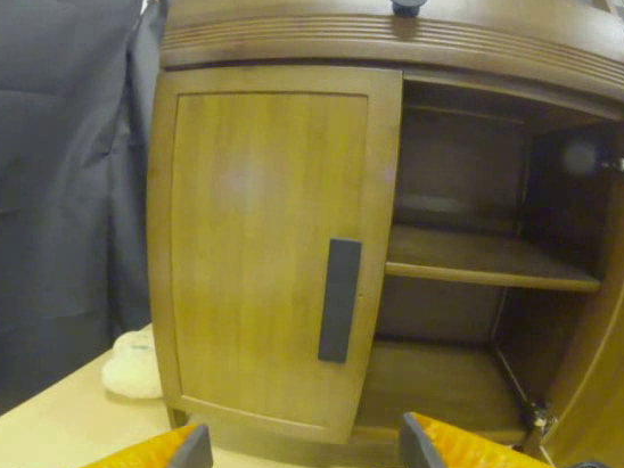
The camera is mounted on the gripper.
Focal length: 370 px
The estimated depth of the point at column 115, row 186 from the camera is 892 mm.
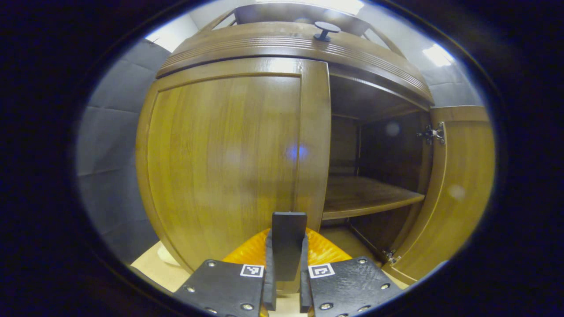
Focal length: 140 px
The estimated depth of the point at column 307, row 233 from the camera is 108 mm.
